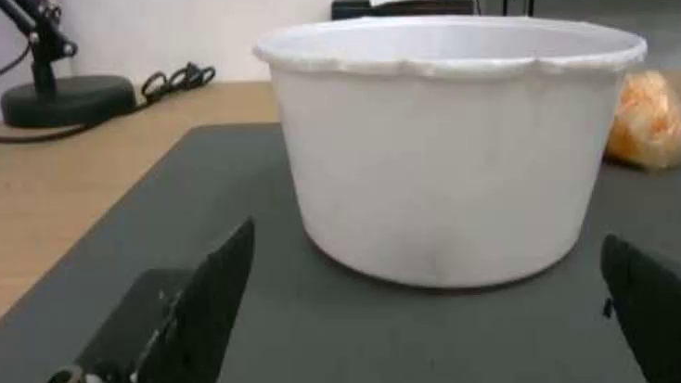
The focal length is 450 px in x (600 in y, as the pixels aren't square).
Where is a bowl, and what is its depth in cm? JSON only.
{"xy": [448, 144], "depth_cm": 20.8}
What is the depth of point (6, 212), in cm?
34.5
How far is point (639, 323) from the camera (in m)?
0.11
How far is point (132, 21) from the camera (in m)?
0.75
